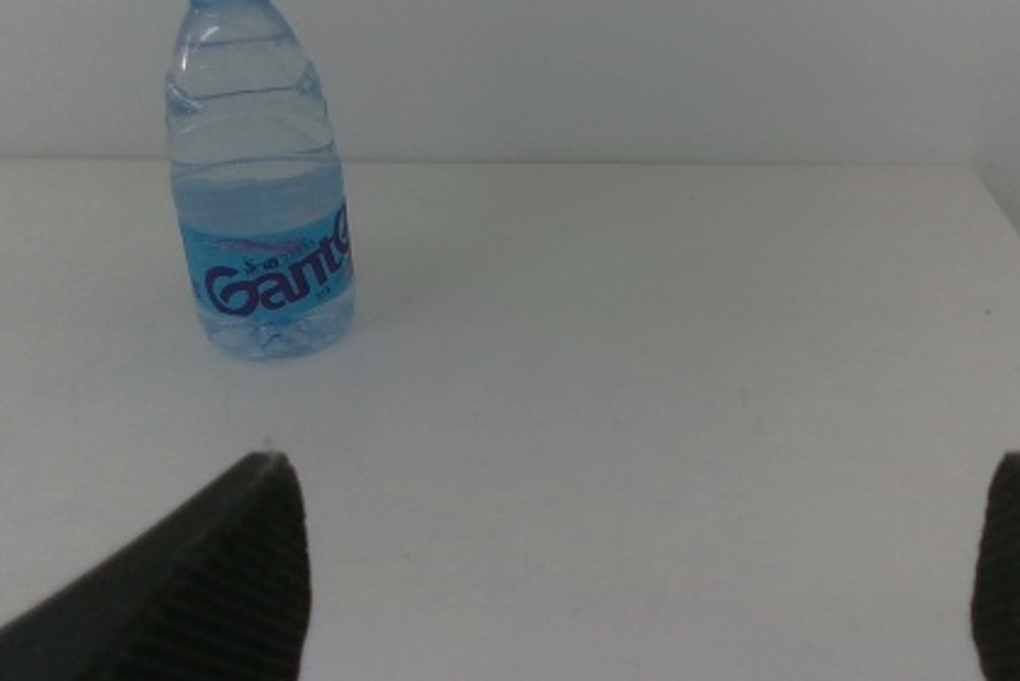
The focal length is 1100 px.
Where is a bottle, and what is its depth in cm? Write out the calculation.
Location: (252, 142)
Edges: (170, 156), (332, 136)
Span in pixels = sqrt((332 - 170)^2 + (156 - 136)^2) = 163 px
Physical span: about 6.2 cm
Distance from the camera = focal length * physical span / span in pixels = 1100 * 6.2 / 163 = 41.8 cm
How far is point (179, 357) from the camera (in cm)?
46.2
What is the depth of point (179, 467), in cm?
39.6
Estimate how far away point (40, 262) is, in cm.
53.6
